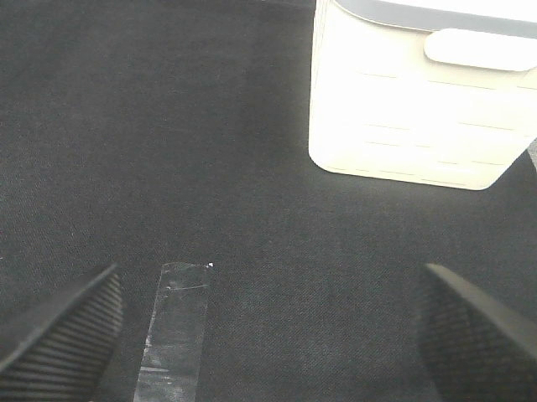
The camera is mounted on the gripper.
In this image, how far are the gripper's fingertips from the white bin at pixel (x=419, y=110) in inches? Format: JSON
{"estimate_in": 12.1}
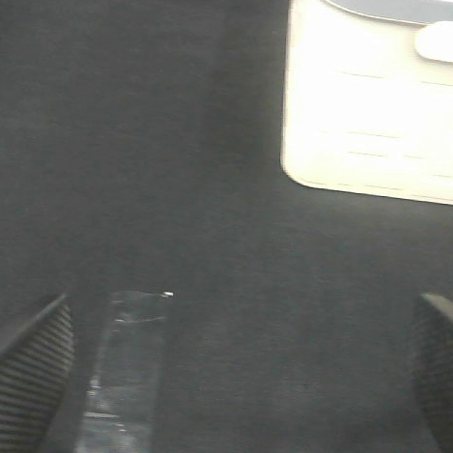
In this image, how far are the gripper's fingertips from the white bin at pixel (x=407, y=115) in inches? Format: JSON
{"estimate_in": 12.0}
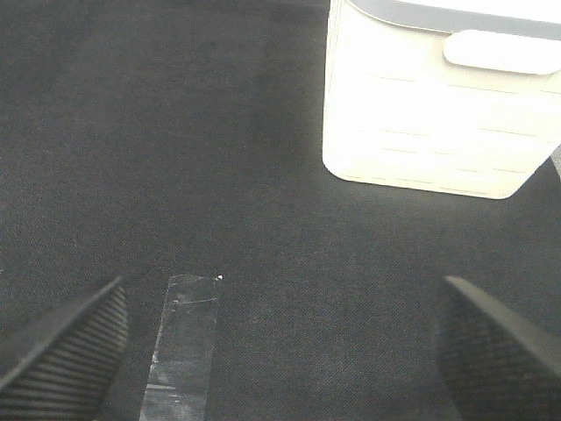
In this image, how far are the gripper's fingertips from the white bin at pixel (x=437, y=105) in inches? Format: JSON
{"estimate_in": 11.9}
